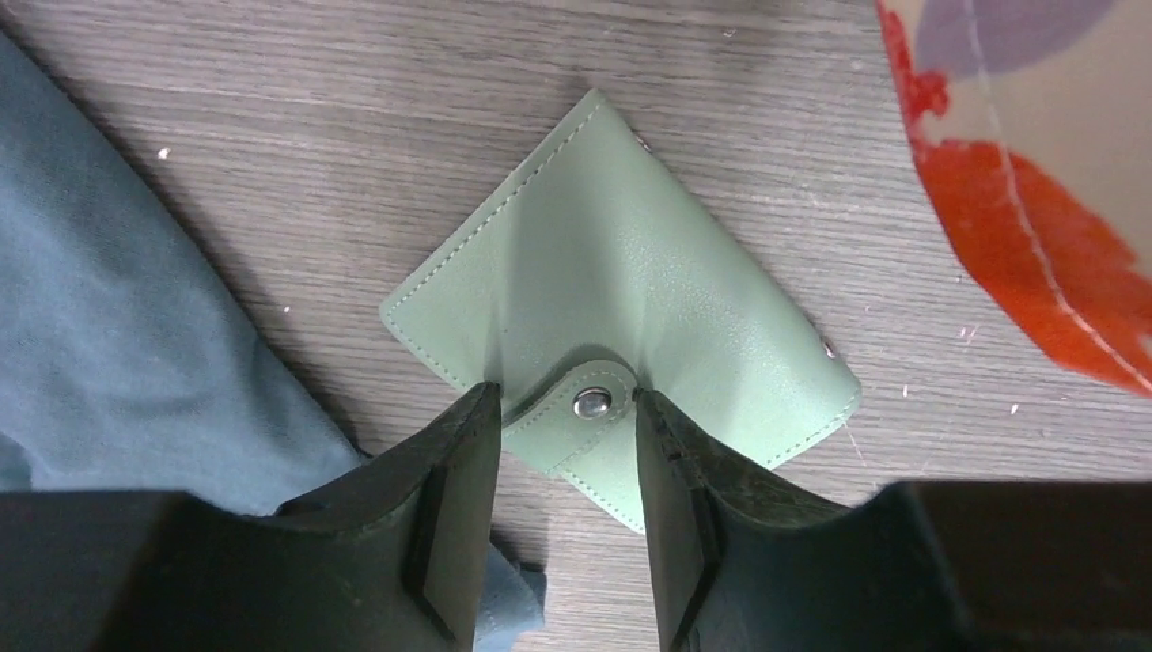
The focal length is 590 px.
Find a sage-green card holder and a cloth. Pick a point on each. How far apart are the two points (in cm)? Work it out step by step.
Sage-green card holder: at (590, 295), depth ≈ 14.6 cm
Cloth: at (154, 401), depth ≈ 14.6 cm
Difference across the image ≈ 11.3 cm
Depth difference = 14.6 − 14.6 = 0.0 cm
Distance = √(difference across the image² + depth difference²) = √(11.3² + 0.0²) = 11.3 cm
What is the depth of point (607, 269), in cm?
14.3
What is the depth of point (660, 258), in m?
0.142
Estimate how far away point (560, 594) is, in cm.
20.9
